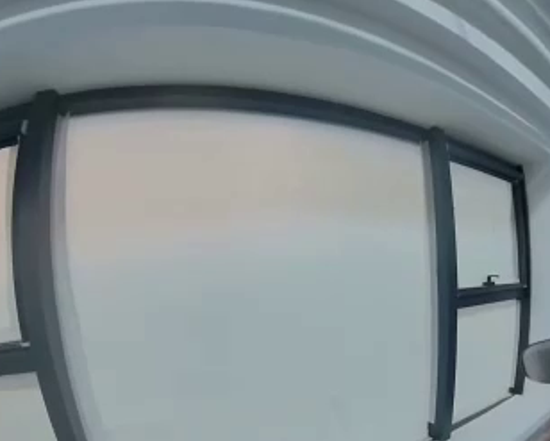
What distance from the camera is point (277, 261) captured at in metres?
1.047

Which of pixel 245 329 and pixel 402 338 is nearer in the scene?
pixel 245 329

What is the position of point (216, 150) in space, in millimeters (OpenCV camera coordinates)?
(-223, -272, 1093)

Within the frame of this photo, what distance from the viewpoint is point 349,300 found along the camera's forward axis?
1.086m

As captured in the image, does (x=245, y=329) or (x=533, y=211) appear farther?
(x=533, y=211)

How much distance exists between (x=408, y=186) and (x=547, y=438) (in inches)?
70.73

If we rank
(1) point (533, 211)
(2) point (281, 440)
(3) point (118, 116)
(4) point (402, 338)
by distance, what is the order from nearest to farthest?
(2) point (281, 440) → (3) point (118, 116) → (4) point (402, 338) → (1) point (533, 211)

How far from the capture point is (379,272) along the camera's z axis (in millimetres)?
1162

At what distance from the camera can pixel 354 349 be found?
1040 millimetres

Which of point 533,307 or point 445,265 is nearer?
point 445,265

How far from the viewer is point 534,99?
1.203 meters

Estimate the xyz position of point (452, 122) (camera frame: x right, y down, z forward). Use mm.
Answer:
(885, -572, 1271)

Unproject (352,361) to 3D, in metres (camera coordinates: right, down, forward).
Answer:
(0.336, 0.607, 1.024)

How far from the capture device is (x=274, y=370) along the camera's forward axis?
3.063 feet

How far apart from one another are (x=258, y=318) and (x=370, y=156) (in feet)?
3.017

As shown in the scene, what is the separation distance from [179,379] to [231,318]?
29.7 centimetres

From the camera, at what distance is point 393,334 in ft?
3.644

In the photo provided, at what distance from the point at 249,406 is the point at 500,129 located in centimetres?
188.2

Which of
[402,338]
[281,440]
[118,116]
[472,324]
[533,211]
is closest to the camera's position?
[281,440]

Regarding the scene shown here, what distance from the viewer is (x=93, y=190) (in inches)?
37.03

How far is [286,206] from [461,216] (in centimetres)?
106.4

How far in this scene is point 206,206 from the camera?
3.376ft

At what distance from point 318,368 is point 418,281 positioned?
0.686 meters
